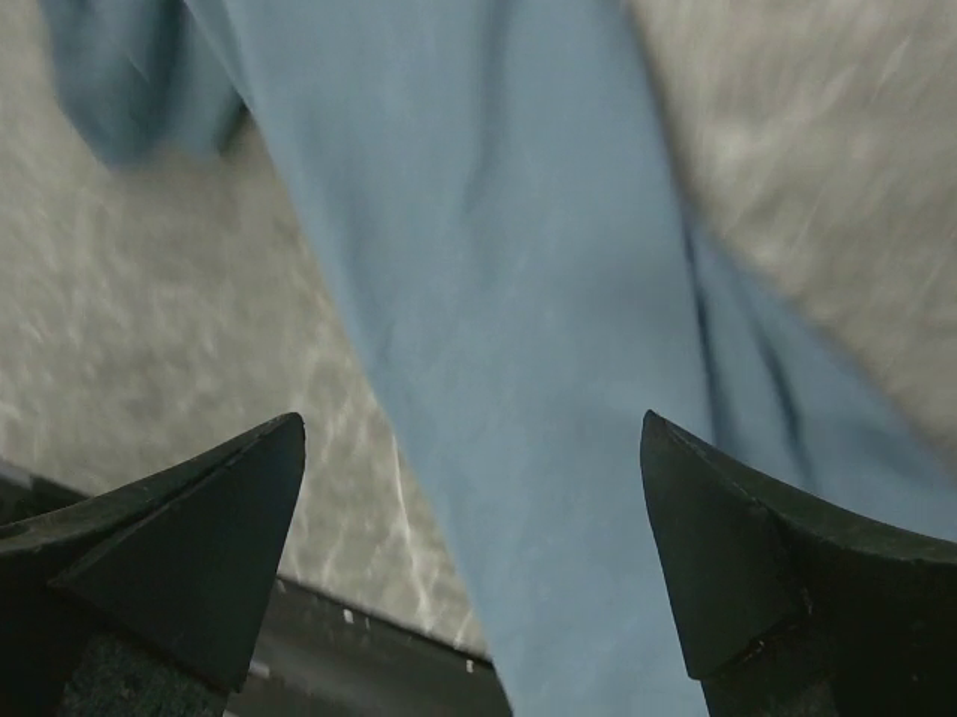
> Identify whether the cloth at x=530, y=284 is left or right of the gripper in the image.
Right
